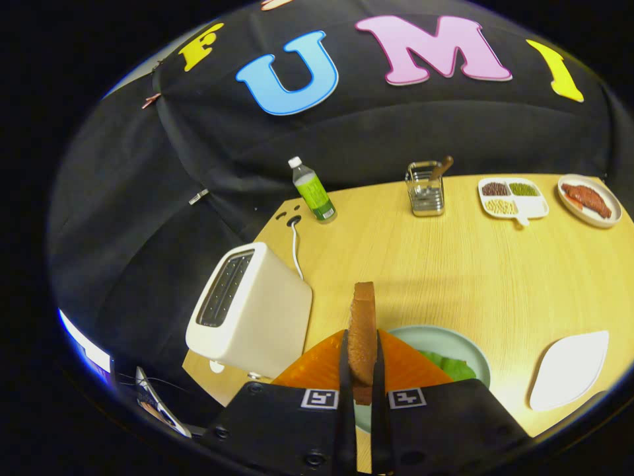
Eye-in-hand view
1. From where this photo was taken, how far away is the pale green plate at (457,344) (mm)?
204 mm or so.
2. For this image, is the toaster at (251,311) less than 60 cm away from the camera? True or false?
true
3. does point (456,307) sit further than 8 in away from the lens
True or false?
true
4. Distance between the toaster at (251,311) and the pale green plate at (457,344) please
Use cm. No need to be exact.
Straight line: 27 cm.
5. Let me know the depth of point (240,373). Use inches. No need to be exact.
13 in.
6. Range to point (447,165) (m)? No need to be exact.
It's about 0.30 m away.
